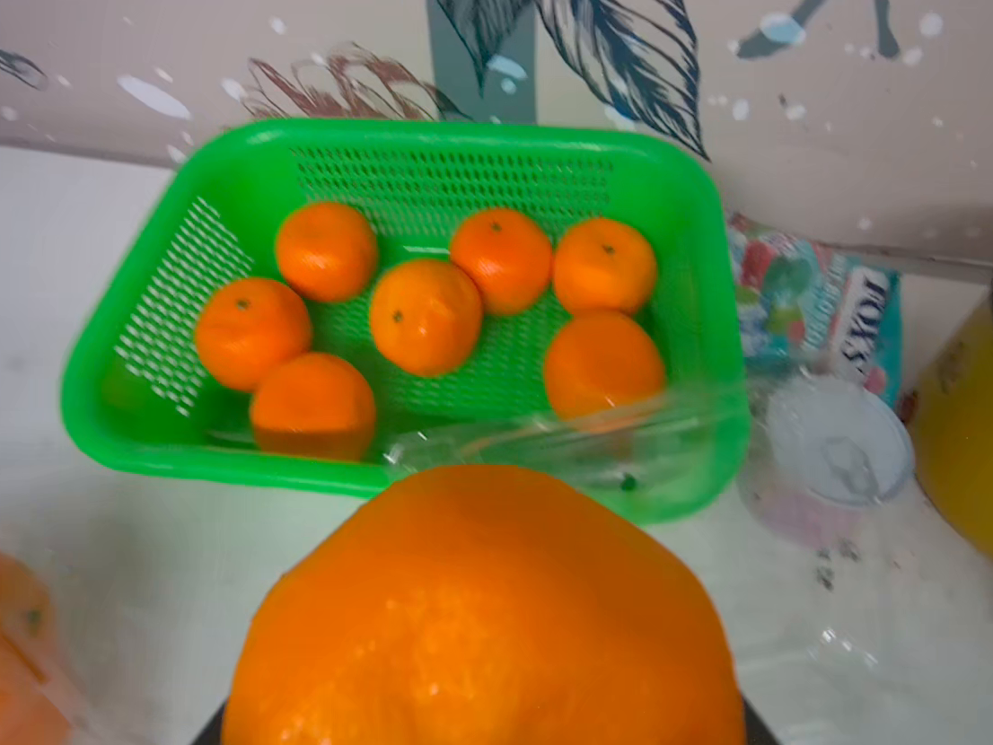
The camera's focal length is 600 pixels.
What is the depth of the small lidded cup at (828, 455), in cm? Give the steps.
Physical span: about 9.0 cm
Opposite edges: (788, 536), (862, 388)
Apparent span = sqrt((862 - 788)^2 + (536 - 388)^2) = 165 px
Distance = focal length * physical span / apparent span = 600 * 9.0 / 165 = 32.7 cm
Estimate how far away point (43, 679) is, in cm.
25.2
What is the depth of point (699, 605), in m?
0.08
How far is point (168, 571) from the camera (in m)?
0.37
